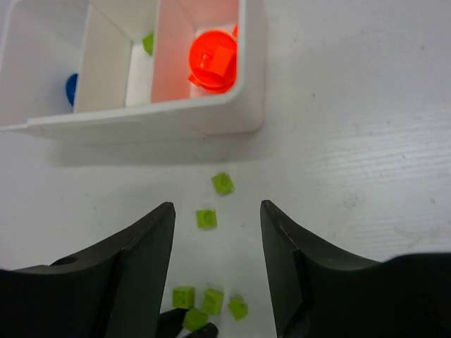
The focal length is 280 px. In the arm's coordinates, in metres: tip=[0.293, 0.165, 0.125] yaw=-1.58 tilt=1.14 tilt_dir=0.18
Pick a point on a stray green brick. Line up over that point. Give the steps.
Stray green brick: at (196, 318)
Where the gripper would land: (269, 217)
Offset right in the picture ≈ -0.068 m
Offset up in the picture ≈ -0.087 m
Picture right, in the arm's axes = (cos(yaw), sin(yaw)) = (cos(-1.58), sin(-1.58)) = (-0.009, -1.000)
Picture up, in the arm's axes = (-sin(yaw), cos(yaw)) = (1.000, -0.009)
Move = offset right * picture right + offset up * picture up = -0.068 * (-0.009, -1.000) + (-0.087) * (1.000, -0.009) = (-0.086, 0.069) m
Goal = tip + move = (0.293, 0.165) + (-0.086, 0.069) = (0.207, 0.234) m
Distance to move = sqrt((-0.086)^2 + 0.069^2) = 0.110 m
Lined up before moving (within 0.02 m)? 0.110 >= 0.02, so no
